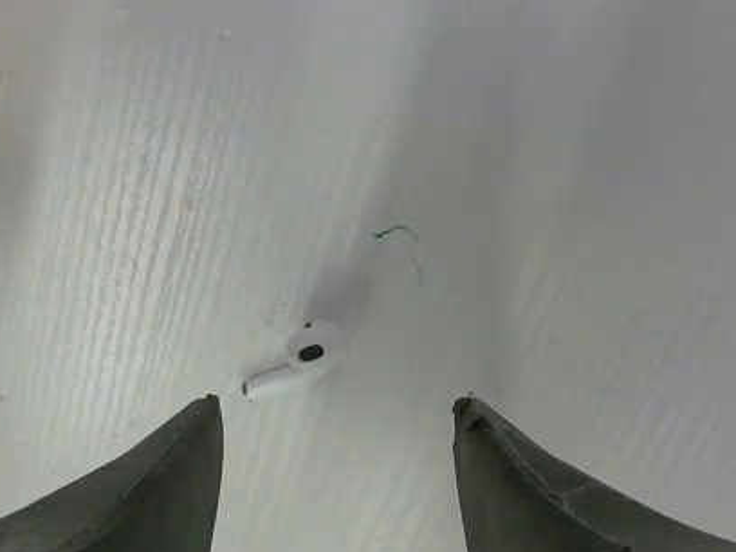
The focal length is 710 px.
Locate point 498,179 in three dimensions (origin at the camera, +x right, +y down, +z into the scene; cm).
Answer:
(3.2, -2.3, 17.7)

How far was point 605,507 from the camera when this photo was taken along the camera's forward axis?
3.44 inches

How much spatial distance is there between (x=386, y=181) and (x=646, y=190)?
64mm

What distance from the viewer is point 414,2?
0.555ft

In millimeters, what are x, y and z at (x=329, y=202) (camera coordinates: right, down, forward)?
(-10, -18, 179)

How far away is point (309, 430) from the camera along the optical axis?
19.3cm

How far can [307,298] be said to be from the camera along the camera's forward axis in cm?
18.5

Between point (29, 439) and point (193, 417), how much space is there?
97 mm

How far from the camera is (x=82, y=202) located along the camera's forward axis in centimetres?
18.1

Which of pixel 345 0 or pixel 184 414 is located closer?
pixel 184 414

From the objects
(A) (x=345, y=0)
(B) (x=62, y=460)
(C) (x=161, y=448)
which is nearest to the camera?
(C) (x=161, y=448)

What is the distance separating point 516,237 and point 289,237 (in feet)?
0.19

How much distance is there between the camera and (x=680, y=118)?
0.567 ft

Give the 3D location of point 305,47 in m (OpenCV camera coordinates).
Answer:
(-0.015, -0.054, 0.172)

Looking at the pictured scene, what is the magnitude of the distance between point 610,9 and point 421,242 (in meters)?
0.07

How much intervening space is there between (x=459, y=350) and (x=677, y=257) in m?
0.06

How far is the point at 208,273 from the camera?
0.18 metres

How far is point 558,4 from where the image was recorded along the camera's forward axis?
6.63 inches

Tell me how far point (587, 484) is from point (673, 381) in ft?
0.34

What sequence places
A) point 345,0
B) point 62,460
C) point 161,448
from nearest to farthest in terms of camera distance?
point 161,448, point 345,0, point 62,460

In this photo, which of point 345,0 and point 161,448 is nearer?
point 161,448

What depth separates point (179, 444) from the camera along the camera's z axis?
110 mm
